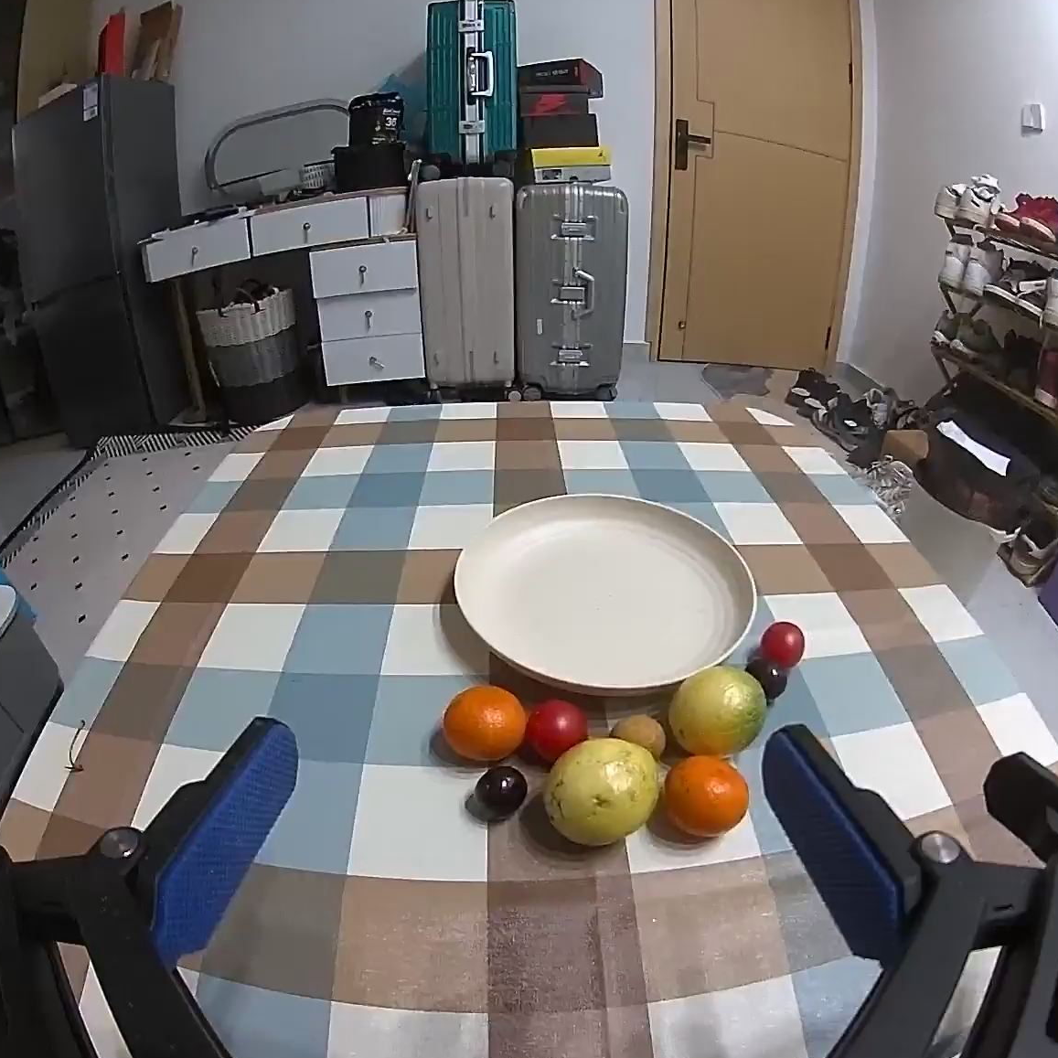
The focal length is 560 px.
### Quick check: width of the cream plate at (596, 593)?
Approx. 0.198 meters.

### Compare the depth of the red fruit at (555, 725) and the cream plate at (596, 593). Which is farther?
The cream plate.

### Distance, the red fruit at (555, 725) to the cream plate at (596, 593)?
Approx. 0.133 meters.

